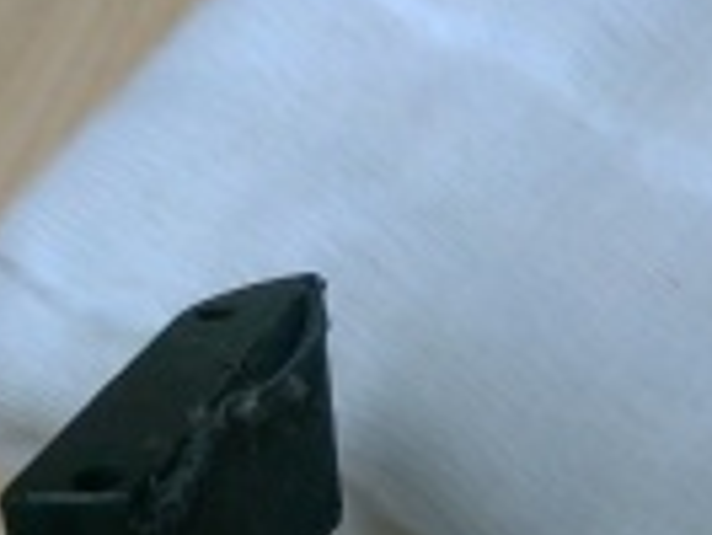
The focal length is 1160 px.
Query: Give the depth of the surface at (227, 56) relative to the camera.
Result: ~13.6 centimetres
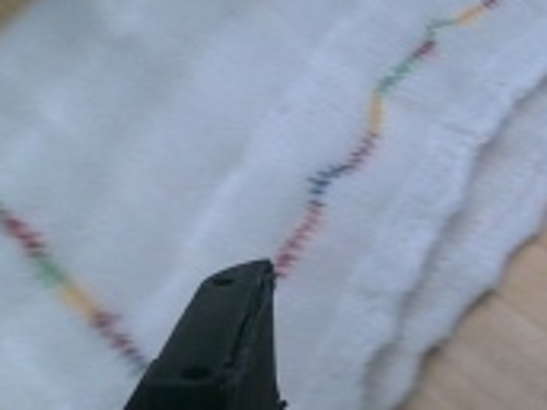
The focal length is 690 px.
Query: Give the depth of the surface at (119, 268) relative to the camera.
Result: ~17.2 centimetres
